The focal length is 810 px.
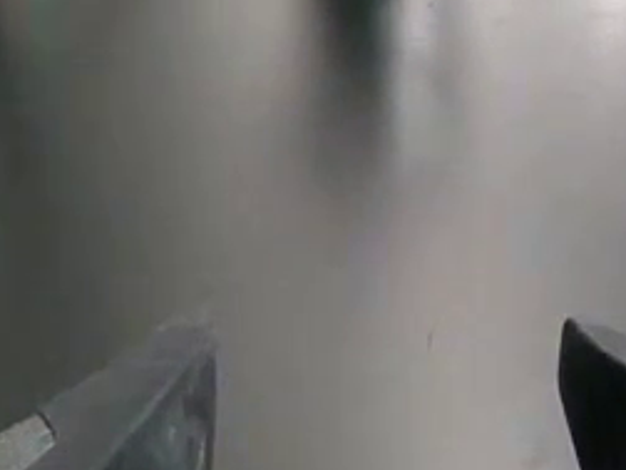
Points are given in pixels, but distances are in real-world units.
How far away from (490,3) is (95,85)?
0.797 feet

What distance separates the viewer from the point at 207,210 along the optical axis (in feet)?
1.106

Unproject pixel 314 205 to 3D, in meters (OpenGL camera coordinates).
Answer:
(0.001, 0.013, -0.337)

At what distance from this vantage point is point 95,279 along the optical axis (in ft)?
1.002

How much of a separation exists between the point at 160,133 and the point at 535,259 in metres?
0.186

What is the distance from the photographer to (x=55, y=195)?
1.146ft

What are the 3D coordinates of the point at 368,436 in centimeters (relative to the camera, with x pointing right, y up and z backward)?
(1.7, -6.1, -24.6)

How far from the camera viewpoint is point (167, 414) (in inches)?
3.32

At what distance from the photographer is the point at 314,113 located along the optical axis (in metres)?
0.395

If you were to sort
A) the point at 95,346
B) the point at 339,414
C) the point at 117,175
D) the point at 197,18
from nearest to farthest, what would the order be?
the point at 339,414 < the point at 95,346 < the point at 117,175 < the point at 197,18

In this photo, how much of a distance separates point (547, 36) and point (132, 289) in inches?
11.26

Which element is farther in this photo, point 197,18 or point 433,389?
point 197,18

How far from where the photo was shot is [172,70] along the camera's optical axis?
43.3 cm

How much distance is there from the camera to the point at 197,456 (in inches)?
3.79

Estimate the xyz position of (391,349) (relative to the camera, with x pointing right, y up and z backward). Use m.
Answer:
(0.026, -0.038, -0.273)

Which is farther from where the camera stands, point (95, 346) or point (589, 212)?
point (589, 212)

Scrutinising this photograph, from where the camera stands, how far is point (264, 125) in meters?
0.386

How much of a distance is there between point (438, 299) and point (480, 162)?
0.090 m

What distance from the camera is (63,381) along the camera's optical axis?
26.8 centimetres

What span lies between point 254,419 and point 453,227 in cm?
11.8

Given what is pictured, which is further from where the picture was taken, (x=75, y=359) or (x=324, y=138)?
(x=324, y=138)

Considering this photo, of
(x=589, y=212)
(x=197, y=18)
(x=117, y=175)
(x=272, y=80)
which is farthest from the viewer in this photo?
(x=197, y=18)

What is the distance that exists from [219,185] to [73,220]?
6.3cm
